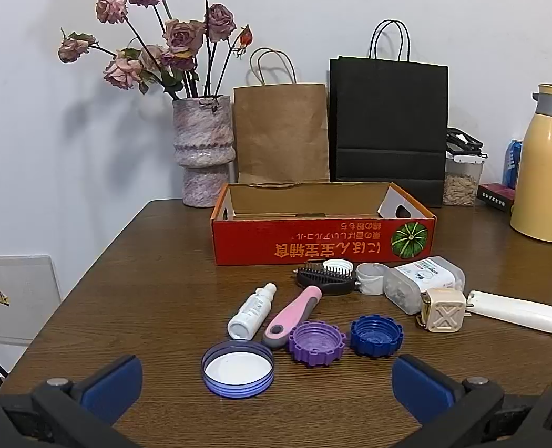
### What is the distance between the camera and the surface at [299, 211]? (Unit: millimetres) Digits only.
772

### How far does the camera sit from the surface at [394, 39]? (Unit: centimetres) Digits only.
83.8

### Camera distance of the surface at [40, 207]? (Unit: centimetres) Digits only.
95.1

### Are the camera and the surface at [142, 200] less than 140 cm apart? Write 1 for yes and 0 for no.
1

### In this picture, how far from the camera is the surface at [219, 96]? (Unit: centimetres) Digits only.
78.2

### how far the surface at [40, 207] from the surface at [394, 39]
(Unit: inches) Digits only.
40.0

